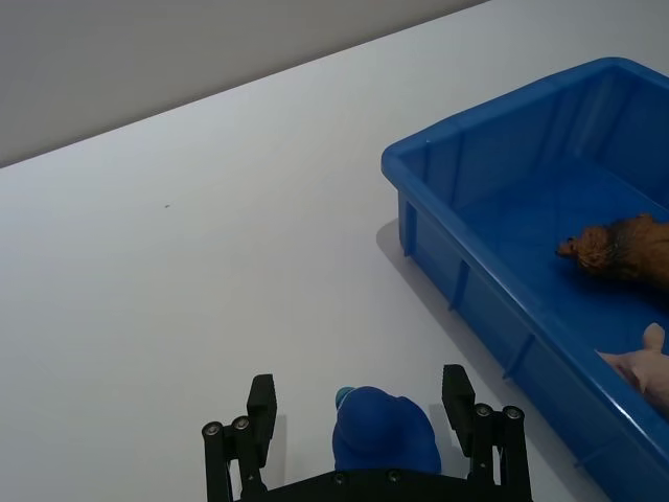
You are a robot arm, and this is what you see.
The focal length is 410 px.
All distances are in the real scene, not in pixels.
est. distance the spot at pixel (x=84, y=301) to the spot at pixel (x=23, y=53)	9 inches
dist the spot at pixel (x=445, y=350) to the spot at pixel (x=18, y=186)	14 inches
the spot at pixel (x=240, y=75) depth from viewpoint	16 inches
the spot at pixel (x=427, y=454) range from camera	6 inches
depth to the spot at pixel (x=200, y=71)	16 inches
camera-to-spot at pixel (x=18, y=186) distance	13 inches
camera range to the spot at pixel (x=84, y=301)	10 inches
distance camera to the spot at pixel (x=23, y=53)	13 inches
